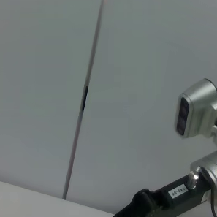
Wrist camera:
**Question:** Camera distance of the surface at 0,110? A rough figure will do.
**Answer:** around 32 inches

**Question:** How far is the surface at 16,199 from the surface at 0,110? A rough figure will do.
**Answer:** around 7 inches

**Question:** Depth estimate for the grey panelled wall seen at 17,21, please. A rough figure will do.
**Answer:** around 32 inches

